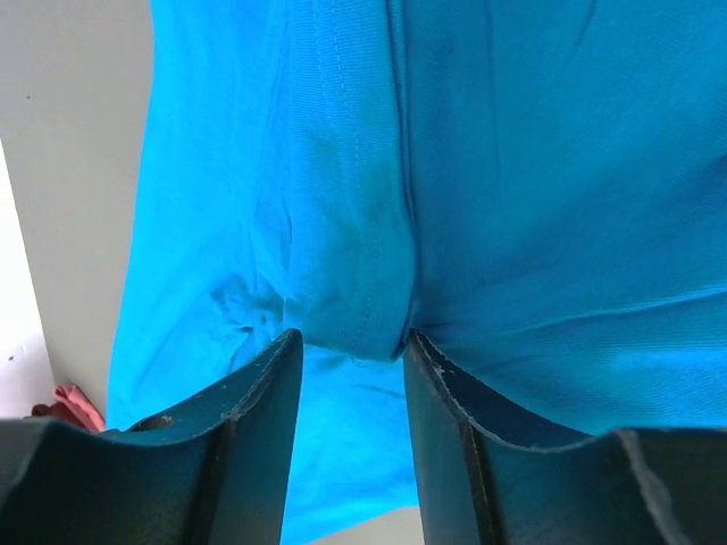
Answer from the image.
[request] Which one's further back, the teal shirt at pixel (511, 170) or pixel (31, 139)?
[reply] Pixel (31, 139)
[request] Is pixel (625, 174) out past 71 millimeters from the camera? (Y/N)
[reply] Y
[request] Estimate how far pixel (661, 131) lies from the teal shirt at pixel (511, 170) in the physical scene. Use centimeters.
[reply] 3.2 centimeters
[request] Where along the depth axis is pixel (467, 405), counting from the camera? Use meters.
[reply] 0.085 meters
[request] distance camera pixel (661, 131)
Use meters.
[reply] 0.090 meters
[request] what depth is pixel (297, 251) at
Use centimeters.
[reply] 16.4 centimeters
